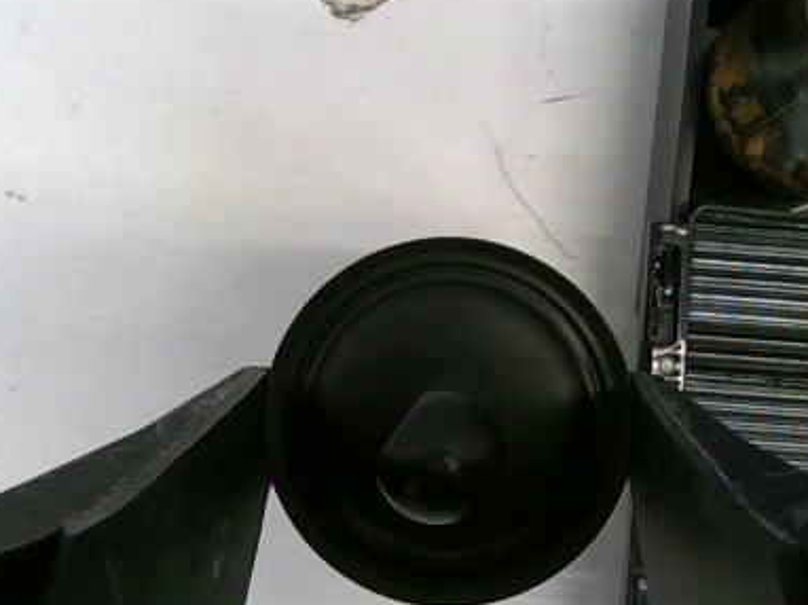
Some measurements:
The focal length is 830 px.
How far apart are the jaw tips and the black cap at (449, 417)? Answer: Approx. 3 centimeters.
